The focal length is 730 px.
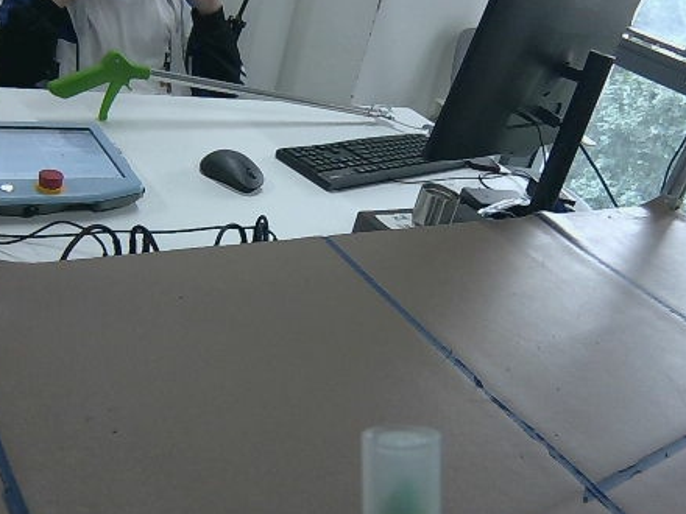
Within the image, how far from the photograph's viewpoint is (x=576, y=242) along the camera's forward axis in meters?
1.06

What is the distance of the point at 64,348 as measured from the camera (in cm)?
56.1

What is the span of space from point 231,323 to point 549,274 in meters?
0.46

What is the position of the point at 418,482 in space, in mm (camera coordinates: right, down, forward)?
(17, 50, 161)

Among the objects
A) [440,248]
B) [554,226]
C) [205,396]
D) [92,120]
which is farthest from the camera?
[92,120]

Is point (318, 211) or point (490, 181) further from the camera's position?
point (490, 181)

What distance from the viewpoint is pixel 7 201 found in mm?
864

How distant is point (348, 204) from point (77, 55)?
0.79m

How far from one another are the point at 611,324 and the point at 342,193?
1.708 ft

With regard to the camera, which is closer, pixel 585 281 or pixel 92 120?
pixel 585 281

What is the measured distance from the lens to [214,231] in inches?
38.87

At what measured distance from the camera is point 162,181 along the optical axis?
3.540 ft

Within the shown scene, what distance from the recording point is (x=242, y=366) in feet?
1.97

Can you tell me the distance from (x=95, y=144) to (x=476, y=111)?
0.57m

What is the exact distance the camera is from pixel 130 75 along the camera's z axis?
1193 mm

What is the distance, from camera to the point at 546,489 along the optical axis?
1.875 feet

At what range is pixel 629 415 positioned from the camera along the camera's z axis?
0.70 m

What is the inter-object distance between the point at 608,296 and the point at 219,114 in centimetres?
81.5

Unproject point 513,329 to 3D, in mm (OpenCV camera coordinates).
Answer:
(183, 78, 779)

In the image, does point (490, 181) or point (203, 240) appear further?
point (490, 181)

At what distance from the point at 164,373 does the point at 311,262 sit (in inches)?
10.06

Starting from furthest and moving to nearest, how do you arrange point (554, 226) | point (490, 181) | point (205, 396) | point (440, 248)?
1. point (490, 181)
2. point (554, 226)
3. point (440, 248)
4. point (205, 396)

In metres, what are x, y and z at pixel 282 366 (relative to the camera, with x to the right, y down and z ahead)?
(-0.050, 0.092, 0.614)
